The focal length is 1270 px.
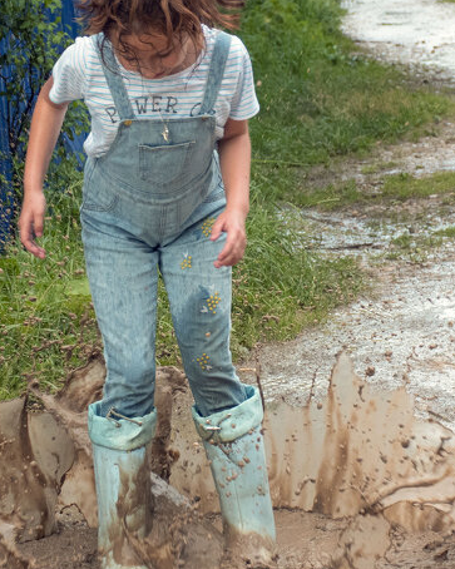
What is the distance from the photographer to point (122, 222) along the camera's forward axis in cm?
294

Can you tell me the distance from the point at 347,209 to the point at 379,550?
3.83 metres

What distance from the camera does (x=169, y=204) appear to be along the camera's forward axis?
2.92m

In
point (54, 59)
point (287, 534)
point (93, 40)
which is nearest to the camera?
point (93, 40)

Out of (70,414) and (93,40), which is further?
(70,414)

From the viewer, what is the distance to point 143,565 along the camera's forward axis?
10.2 feet

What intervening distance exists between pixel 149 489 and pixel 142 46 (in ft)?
3.55

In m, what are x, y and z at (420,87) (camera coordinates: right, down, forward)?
(1.47, -1.50, 9.59)

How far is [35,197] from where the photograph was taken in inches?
118

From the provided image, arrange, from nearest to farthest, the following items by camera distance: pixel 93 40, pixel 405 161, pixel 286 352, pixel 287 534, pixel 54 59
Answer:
pixel 93 40
pixel 287 534
pixel 286 352
pixel 54 59
pixel 405 161

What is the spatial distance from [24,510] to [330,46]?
7.79 metres

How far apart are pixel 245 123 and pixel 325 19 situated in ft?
30.8

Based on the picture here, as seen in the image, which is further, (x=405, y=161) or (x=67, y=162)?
(x=405, y=161)

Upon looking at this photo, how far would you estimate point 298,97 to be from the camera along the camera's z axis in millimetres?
8969

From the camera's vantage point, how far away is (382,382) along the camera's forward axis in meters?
4.38

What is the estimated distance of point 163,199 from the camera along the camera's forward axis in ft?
9.55

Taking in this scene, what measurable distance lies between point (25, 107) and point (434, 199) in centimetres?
235

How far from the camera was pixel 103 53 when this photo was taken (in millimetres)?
2880

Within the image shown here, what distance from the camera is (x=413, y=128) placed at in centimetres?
842

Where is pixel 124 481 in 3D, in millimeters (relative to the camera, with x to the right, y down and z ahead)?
(-246, 472, 3079)

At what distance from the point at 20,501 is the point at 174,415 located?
2.61 feet

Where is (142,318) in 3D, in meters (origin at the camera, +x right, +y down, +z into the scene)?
(-0.20, 0.08, 3.00)

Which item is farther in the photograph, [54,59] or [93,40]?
[54,59]
